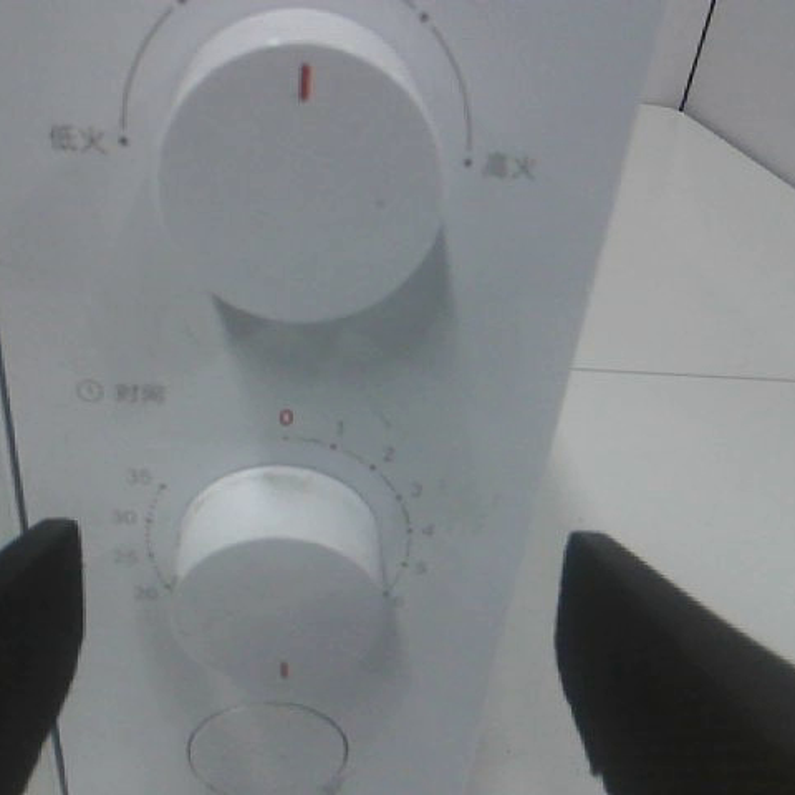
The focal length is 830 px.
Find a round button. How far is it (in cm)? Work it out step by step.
Position in the image: (270, 756)
Edge pixels: (187, 748), (346, 748)
Size in pixels = 346 - 187 = 159 px
Real size ≈ 3.4 cm
Depth = focal length * real size / size in pixels = 830 * 3.4 / 159 = 17.7 cm
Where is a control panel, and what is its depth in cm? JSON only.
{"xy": [514, 333], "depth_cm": 13.1}
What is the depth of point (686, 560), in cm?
31.3
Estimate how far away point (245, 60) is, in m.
0.095
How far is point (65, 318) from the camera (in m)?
0.128
